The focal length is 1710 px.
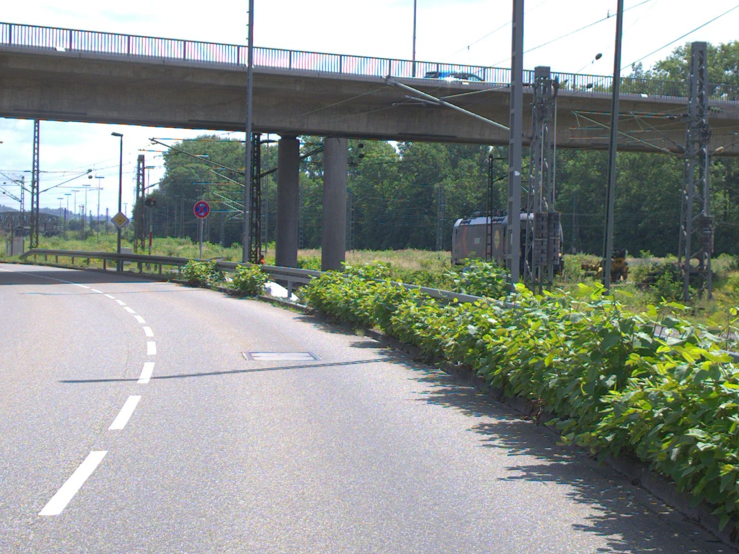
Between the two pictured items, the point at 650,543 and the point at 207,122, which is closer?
the point at 650,543

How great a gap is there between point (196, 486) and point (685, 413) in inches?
123

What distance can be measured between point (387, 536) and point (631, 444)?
8.24ft

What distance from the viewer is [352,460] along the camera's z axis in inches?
466

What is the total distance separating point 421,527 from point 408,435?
14.0 feet

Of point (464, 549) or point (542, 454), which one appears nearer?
point (464, 549)

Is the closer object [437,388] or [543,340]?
[543,340]

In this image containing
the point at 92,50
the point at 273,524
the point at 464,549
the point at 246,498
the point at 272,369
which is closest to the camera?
the point at 464,549

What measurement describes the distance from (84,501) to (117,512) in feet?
1.71

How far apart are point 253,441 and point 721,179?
4804cm

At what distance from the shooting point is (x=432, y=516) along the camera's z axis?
9.52 m

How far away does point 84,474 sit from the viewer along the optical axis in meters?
11.2

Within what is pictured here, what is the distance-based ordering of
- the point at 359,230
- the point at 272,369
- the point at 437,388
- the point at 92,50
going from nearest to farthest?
the point at 437,388, the point at 272,369, the point at 92,50, the point at 359,230

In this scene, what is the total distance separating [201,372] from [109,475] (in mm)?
8415

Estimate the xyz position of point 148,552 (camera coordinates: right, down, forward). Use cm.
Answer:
(-108, 134, 836)

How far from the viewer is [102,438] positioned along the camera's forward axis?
13250 millimetres

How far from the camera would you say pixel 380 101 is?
71.4 meters

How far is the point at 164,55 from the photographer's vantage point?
2574 inches

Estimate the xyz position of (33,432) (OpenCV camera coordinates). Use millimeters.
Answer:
(-2698, 1240, 13716)

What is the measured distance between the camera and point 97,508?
32.1 ft

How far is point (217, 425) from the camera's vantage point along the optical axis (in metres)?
14.2

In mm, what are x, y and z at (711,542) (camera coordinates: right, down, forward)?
(1759, 1355, 8797)

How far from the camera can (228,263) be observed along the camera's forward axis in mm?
54587
